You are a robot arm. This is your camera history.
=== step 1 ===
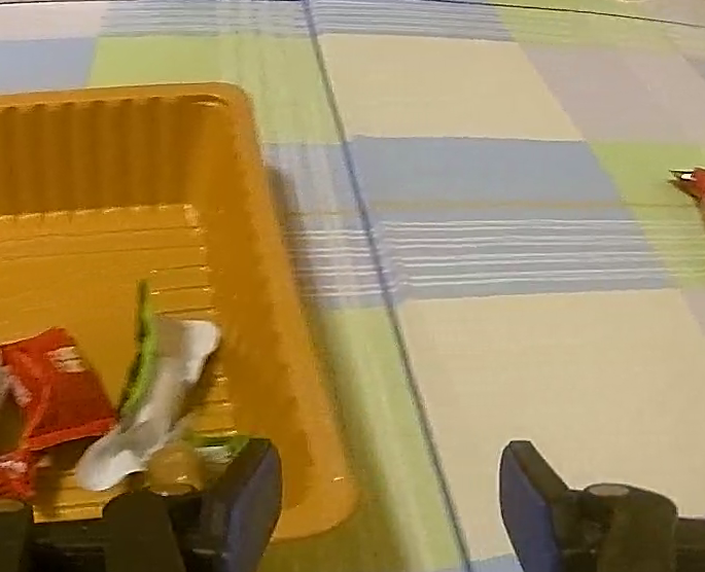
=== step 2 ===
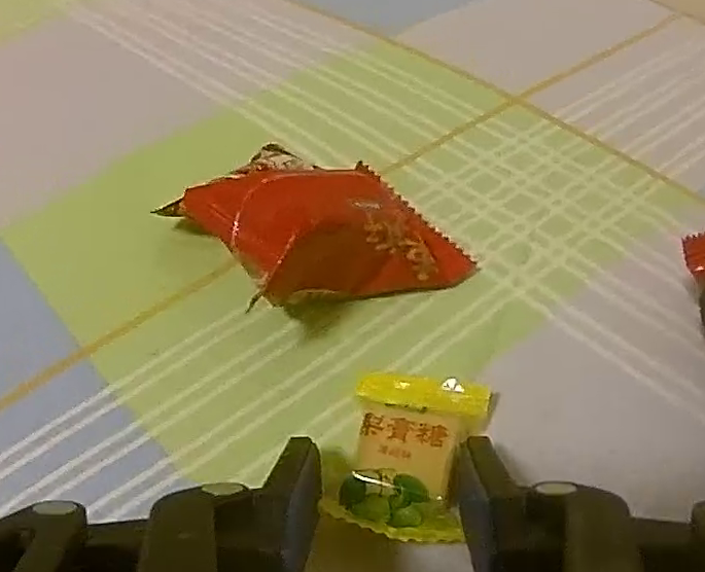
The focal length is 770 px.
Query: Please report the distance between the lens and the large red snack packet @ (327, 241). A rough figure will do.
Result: 19 cm
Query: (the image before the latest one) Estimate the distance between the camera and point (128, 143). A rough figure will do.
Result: 41 cm
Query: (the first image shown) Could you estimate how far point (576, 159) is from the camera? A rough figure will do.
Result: 51 cm
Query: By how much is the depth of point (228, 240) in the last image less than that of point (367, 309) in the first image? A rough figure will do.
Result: 20 cm
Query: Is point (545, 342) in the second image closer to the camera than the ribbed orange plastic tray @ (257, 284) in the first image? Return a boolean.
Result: True
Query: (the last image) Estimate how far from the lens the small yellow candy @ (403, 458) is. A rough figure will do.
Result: 16 cm
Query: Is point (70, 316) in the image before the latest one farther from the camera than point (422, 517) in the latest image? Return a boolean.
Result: True
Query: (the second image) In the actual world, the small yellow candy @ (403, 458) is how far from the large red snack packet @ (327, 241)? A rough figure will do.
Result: 6 cm
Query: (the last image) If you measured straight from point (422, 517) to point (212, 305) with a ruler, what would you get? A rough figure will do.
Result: 9 cm
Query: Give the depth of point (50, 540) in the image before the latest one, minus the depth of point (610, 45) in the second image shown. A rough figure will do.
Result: -21 cm
